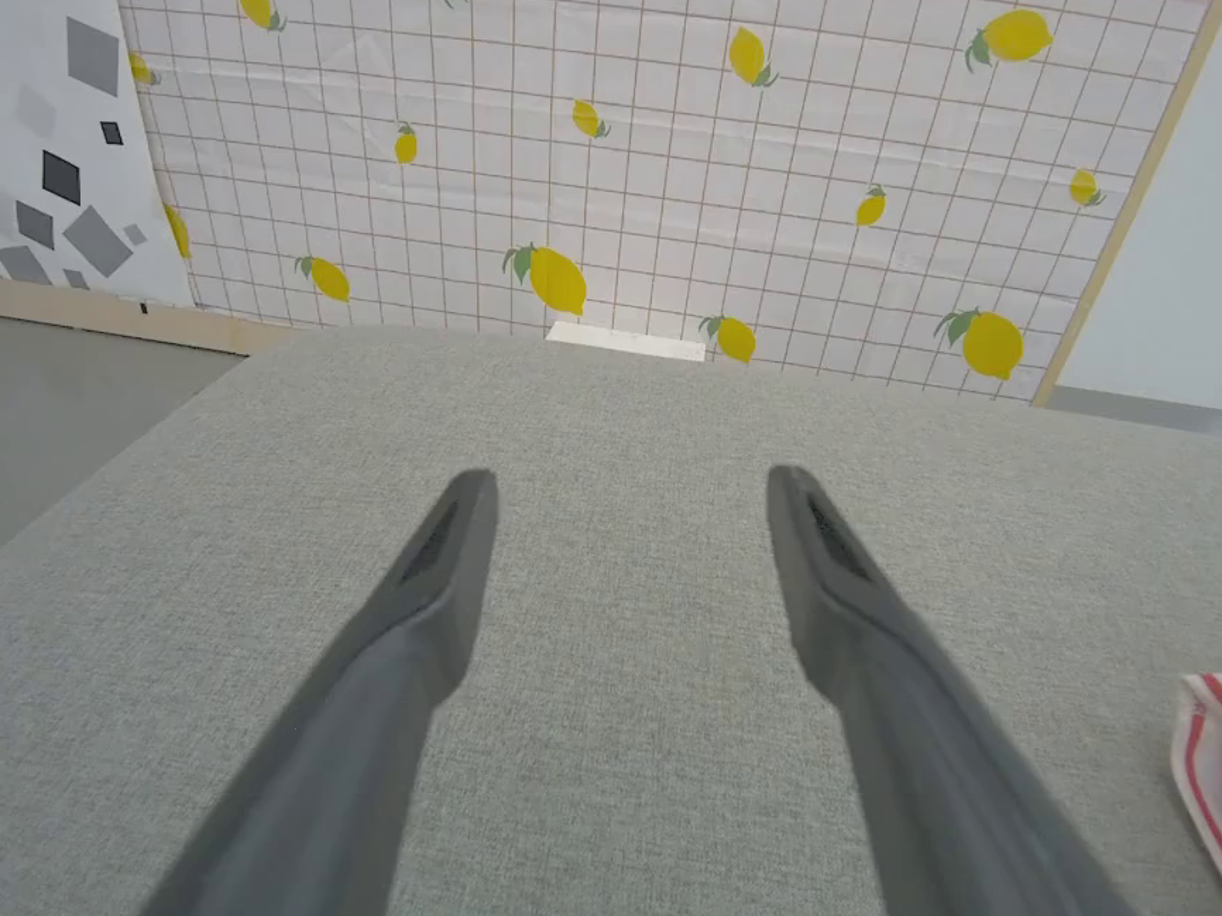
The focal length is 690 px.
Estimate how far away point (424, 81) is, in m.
0.838
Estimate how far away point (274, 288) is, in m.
1.037
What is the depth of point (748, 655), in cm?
24.8
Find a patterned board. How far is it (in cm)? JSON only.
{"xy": [778, 157], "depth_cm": 82.7}
